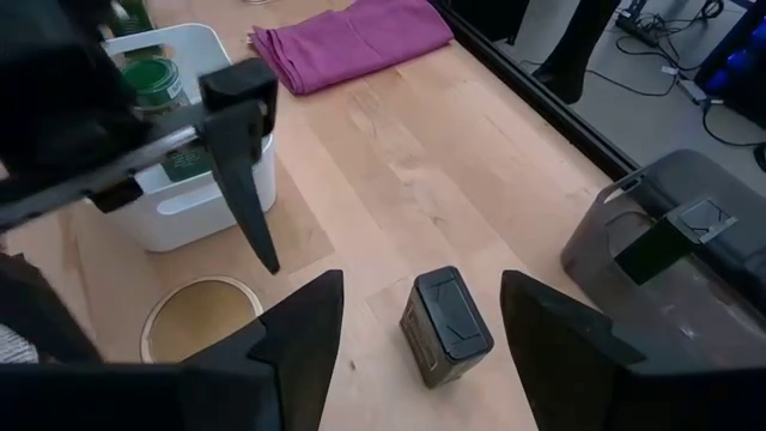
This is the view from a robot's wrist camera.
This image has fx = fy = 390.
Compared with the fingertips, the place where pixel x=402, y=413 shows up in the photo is lower.
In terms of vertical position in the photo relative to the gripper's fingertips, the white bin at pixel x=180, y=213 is further up.
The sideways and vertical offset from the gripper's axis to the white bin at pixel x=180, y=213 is 17 cm left and 5 cm down.
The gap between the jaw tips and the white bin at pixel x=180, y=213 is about 25 cm.
